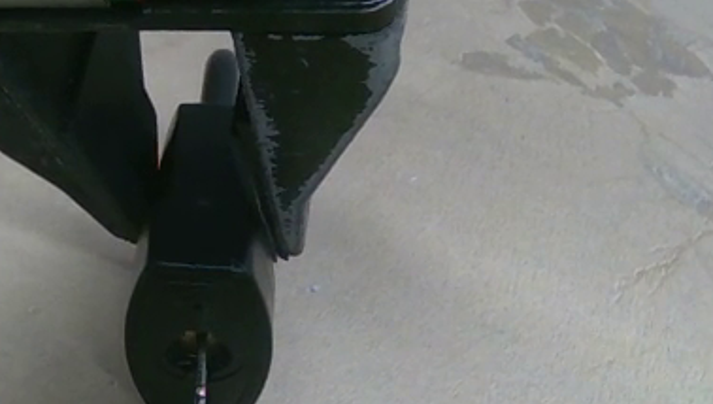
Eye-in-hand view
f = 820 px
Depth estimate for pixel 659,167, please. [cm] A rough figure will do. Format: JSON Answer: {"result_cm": 31}
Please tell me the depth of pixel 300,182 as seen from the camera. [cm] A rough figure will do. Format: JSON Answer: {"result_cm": 14}
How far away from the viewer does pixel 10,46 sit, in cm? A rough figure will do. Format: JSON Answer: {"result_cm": 12}
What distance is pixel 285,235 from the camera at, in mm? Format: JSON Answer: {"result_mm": 164}
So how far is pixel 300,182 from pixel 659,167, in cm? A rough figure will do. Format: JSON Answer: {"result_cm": 20}
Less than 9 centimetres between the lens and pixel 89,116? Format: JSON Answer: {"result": false}
